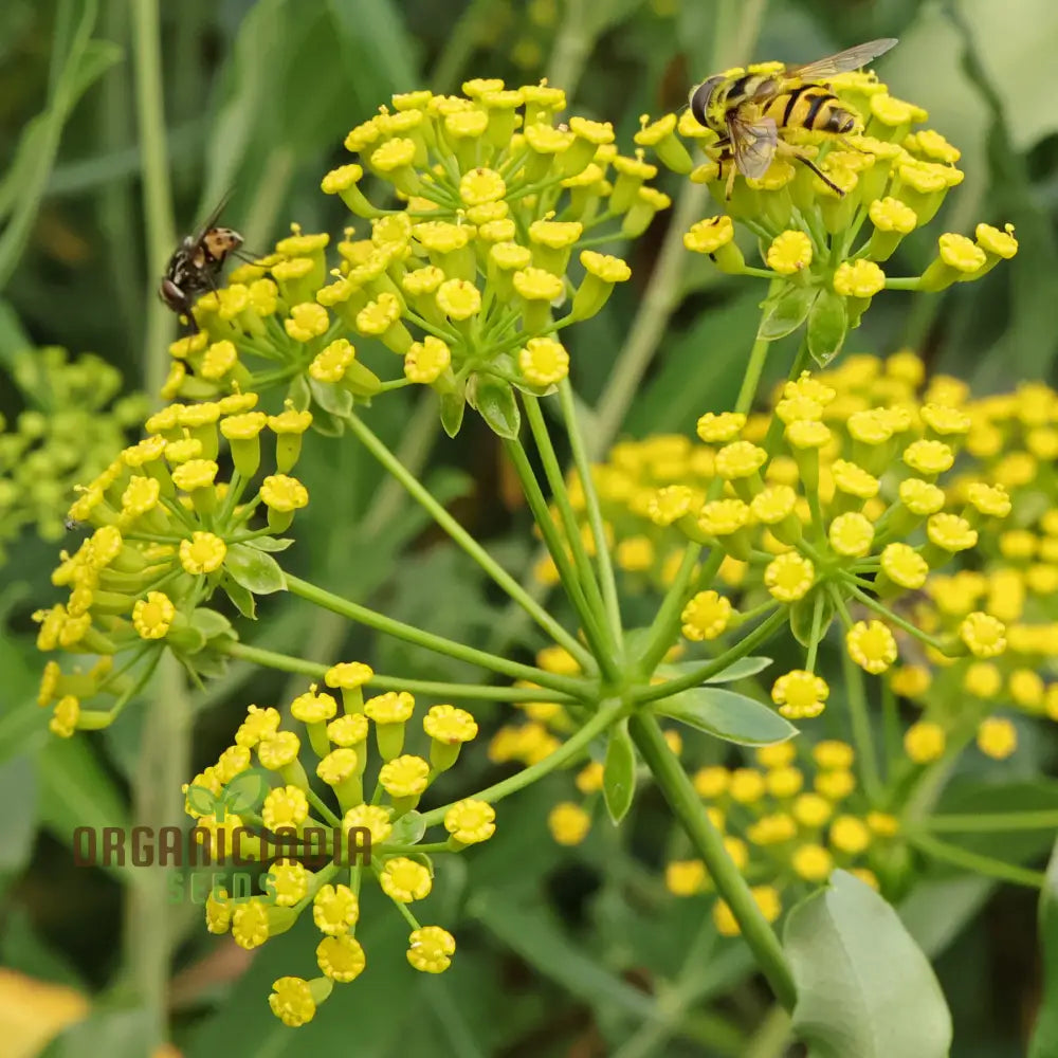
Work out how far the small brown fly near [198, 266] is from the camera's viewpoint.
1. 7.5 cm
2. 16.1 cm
2. 16.1 cm
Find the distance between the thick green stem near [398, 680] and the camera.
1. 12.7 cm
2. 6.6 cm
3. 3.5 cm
1. 12.7 cm
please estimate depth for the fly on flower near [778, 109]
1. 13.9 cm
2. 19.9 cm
1. 13.9 cm
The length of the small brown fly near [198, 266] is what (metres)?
0.010 m
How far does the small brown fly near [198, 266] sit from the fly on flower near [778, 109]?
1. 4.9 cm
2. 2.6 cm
1. 4.9 cm
